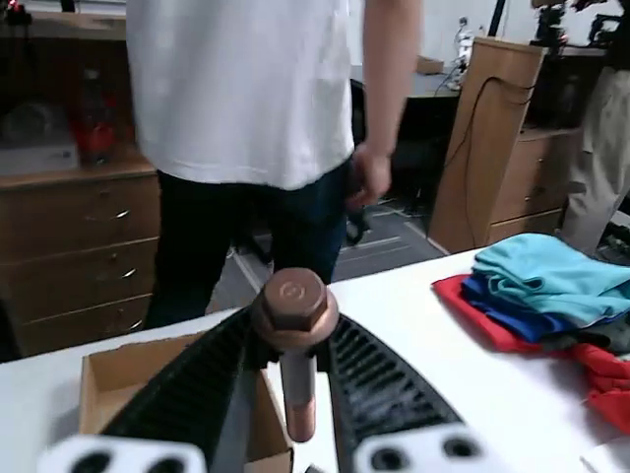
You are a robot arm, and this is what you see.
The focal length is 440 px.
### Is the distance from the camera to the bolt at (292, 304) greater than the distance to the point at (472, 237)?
No

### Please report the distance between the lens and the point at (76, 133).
118.9 cm

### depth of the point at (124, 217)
118.3 cm

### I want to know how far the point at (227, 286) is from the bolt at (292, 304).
176.2 cm

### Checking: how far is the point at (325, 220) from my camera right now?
78.4 cm

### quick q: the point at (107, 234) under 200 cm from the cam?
Yes

